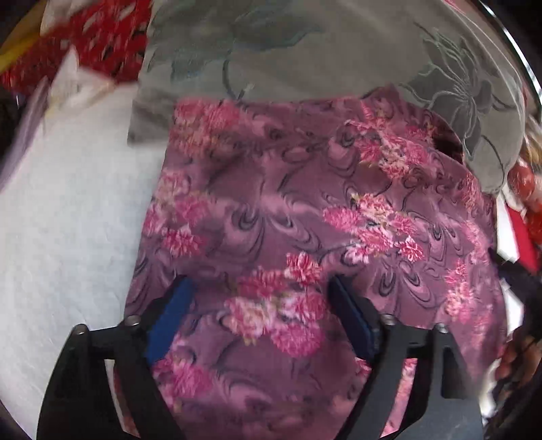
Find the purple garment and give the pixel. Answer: <271, 210>
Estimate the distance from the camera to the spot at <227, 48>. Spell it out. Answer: Twelve centimetres.
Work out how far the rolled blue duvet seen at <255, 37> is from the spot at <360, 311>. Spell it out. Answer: Not found.
